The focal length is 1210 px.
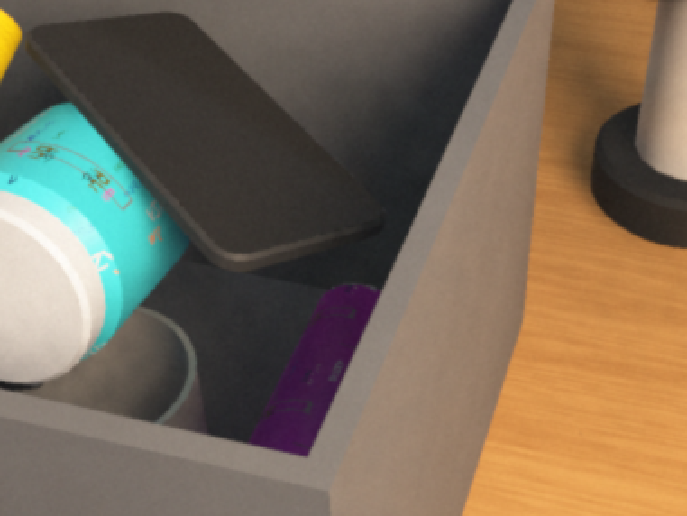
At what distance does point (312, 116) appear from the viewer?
0.599 meters

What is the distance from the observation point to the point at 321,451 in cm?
30.5

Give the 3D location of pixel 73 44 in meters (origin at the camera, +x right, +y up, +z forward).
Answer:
(-0.110, 0.087, 0.512)

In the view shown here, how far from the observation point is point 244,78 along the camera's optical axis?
0.523 m

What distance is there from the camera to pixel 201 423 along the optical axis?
1.724ft

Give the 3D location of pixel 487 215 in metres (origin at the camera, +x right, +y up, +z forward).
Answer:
(0.055, 0.016, 0.458)

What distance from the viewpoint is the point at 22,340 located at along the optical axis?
1.478 feet

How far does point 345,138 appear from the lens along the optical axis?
601 millimetres

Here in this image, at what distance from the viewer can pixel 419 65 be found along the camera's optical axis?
560 millimetres

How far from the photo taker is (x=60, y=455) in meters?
0.321

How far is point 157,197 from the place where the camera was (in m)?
0.453
